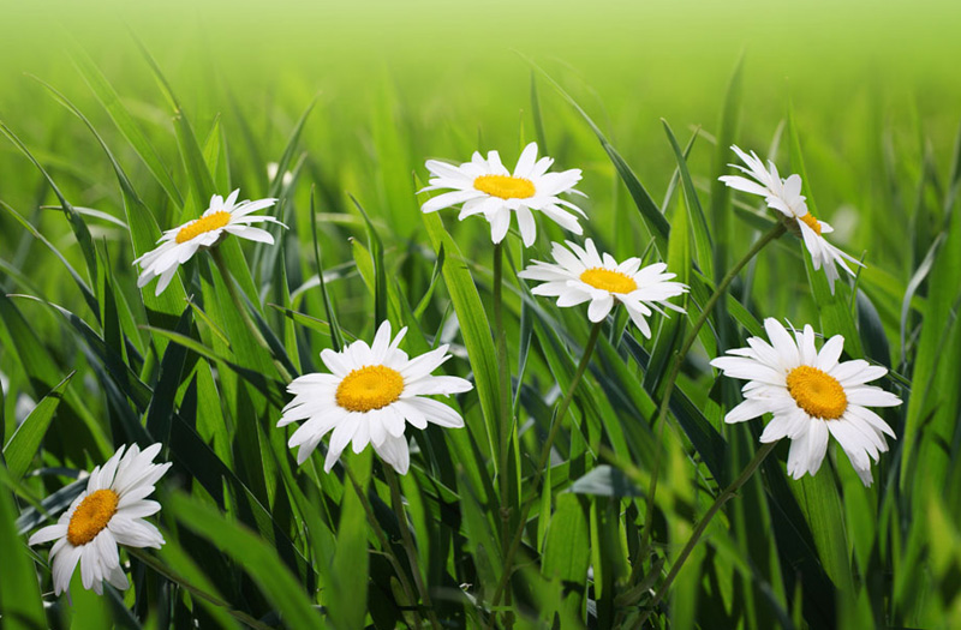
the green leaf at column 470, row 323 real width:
0.9 cm.
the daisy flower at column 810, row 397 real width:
4.8 cm.
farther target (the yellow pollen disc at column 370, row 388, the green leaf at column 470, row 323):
The green leaf.
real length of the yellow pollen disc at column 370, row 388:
1.8 cm.
